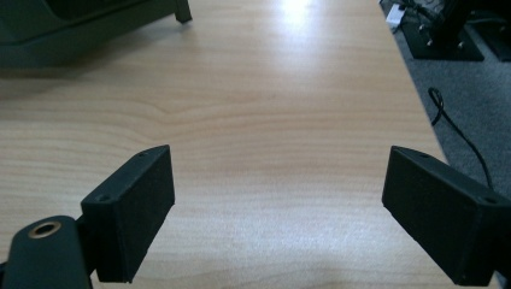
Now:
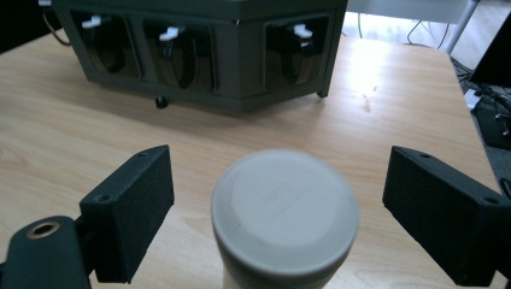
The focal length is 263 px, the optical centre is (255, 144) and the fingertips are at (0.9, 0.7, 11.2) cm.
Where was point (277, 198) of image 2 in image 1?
out of view
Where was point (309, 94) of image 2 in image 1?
[160, 20]
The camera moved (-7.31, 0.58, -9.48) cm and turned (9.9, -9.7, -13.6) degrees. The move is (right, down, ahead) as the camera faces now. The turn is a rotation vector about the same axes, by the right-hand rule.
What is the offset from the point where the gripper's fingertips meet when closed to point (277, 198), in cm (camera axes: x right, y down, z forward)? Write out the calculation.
In image 1: out of view, so can't triangulate
Depth ≈ 9.1 cm
Right of the camera = (x - centre x) · depth / focal length = (277 - 255) · 9.1 / 263 = 0.8 cm
Down from the camera = (y - centre y) · depth / focal length = (198 - 144) · 9.1 / 263 = 1.9 cm
Offset = (right, down, depth) - fingertips = (0.8, 1.9, 9.1) - (0.9, 0.7, 11.2) = (-0.1, 1.2, -2.1) cm
Between the fingers? yes
